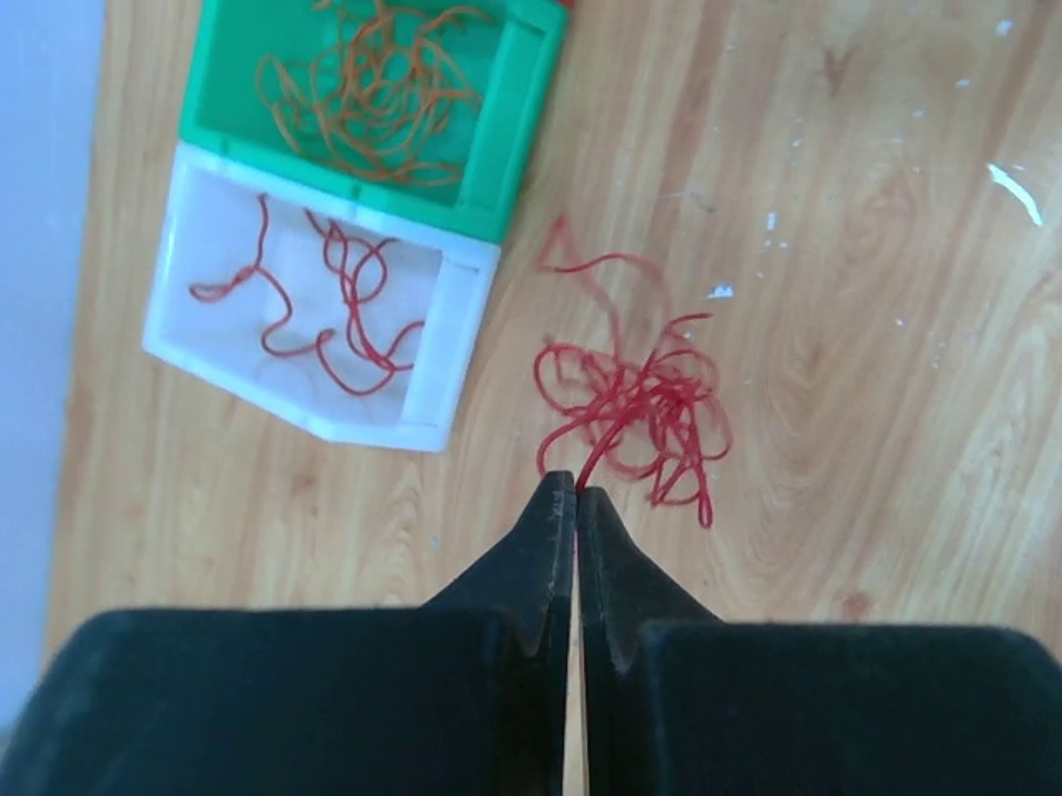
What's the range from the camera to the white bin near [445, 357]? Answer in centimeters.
It's 39.0 centimeters away.
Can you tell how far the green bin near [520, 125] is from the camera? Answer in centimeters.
Approximately 36.2 centimeters.
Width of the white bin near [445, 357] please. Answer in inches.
Close to 4.6 inches.
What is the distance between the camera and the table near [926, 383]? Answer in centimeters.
It's 33.9 centimeters away.
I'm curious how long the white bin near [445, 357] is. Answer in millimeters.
Somewhere around 186 millimeters.
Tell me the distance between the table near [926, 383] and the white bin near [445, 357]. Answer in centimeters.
I get 24.3 centimeters.
